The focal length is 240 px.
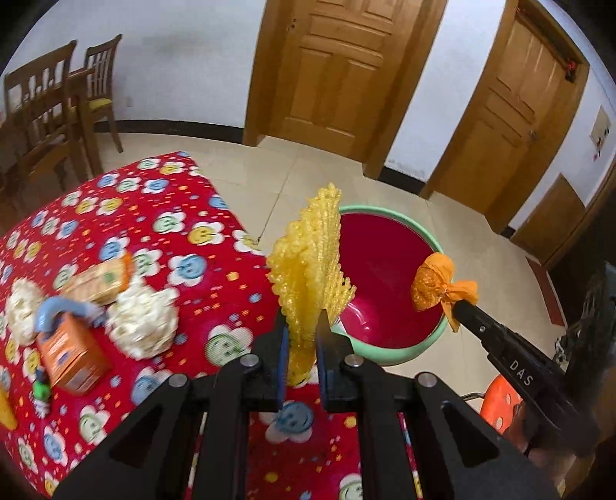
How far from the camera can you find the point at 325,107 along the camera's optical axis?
143.8 centimetres

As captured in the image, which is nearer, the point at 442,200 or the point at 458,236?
the point at 458,236

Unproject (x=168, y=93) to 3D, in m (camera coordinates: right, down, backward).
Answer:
(-1.014, -1.191, -1.226)

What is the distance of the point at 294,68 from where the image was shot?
1.247m

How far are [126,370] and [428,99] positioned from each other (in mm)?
1644

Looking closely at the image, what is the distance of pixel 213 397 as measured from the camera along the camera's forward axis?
5.6cm

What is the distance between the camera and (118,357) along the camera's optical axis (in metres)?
0.134

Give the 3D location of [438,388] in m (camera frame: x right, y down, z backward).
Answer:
(0.043, 0.043, -0.059)

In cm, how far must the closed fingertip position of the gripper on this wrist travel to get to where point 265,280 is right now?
9.2

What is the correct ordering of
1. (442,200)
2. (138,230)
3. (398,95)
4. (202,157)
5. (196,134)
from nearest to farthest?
(138,230), (398,95), (202,157), (196,134), (442,200)

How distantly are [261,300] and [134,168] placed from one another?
30.6cm

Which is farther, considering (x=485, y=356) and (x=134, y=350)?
(x=485, y=356)

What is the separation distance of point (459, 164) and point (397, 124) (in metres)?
0.691

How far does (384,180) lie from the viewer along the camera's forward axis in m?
1.557

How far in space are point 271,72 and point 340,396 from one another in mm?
1699

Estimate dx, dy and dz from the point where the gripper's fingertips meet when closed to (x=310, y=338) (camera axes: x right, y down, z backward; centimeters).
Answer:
(0.3, 0.2, 3.2)

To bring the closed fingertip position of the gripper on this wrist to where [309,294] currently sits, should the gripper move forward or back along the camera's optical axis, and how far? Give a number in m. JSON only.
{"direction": "back", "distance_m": 0.034}

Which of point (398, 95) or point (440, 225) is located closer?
point (398, 95)

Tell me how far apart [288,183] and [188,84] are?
1066 millimetres

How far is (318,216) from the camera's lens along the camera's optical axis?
11.0cm

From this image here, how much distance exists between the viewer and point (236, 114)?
136.6cm

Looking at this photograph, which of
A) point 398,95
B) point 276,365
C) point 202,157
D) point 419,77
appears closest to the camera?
point 276,365

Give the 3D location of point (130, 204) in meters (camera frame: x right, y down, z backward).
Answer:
(-0.226, -0.065, -0.240)

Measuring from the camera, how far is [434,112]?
1.111 m

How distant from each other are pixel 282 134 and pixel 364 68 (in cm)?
79.5

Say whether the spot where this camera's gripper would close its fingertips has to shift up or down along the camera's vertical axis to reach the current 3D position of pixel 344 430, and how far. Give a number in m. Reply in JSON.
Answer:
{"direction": "down", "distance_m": 0.098}

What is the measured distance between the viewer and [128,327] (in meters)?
0.118
